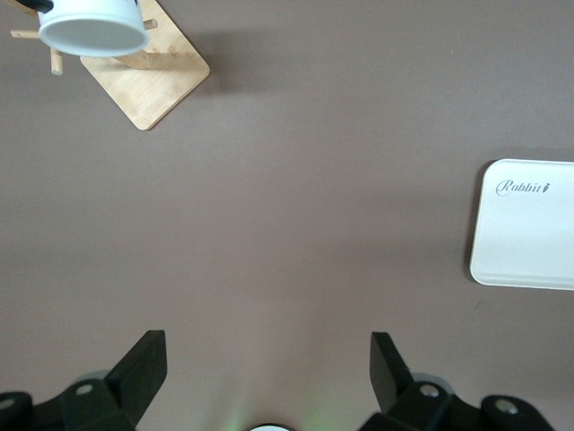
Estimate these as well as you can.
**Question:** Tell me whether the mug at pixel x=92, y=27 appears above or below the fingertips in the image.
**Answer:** above

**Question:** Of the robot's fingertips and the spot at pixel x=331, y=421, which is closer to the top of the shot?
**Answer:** the robot's fingertips

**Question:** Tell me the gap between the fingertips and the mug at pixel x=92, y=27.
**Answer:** ~13.1 inches

